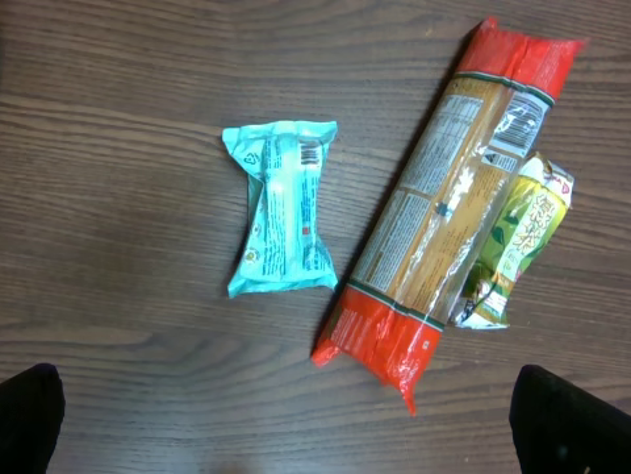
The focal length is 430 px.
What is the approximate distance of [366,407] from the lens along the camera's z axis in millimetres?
351

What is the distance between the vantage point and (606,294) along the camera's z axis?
0.394m

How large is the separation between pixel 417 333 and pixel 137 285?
207mm

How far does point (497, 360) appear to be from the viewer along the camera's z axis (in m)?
0.374

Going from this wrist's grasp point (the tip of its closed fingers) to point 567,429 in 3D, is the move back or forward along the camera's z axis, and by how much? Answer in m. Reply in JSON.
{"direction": "back", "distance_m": 0.017}

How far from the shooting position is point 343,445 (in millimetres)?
348

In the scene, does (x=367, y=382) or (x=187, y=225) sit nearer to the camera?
(x=187, y=225)

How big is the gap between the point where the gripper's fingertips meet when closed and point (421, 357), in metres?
0.226

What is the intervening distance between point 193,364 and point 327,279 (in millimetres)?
123

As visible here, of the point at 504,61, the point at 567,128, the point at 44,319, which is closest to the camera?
the point at 44,319

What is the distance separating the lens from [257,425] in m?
0.333

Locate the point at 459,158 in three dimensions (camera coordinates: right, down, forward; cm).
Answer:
(10.2, -5.6, 31.6)

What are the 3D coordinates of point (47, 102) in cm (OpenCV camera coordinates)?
(-19.8, -10.0, 29.9)

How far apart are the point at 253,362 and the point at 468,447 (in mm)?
198

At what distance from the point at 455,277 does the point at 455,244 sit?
23 mm

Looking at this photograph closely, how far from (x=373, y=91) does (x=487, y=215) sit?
13.1 cm

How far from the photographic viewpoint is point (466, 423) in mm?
369

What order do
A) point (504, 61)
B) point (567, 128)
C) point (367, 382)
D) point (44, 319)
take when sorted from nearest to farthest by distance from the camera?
point (44, 319) < point (504, 61) < point (367, 382) < point (567, 128)

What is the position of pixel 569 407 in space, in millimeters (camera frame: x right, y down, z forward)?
(45, 30, 79)

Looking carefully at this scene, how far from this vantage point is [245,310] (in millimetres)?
330

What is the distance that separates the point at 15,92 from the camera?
0.966ft

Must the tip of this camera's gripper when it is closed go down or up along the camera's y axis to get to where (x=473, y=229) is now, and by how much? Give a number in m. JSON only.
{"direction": "up", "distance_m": 0.039}

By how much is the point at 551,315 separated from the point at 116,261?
36.3cm

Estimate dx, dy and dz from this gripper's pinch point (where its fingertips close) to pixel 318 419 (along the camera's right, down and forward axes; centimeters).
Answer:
(1.1, 11.2, 24.8)

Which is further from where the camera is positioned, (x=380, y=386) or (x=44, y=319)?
(x=380, y=386)

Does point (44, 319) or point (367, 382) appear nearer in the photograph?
point (44, 319)

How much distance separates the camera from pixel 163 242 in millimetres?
317
